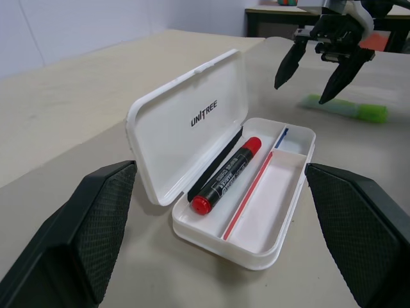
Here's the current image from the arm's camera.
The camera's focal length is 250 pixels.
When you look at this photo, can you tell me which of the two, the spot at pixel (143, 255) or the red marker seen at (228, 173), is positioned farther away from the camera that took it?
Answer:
the red marker seen at (228, 173)
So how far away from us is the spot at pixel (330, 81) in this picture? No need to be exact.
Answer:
12 inches
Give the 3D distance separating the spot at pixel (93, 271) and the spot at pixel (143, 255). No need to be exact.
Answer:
5 inches
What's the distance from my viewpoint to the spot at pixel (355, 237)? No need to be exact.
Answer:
3 inches
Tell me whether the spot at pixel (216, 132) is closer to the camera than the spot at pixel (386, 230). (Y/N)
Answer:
N
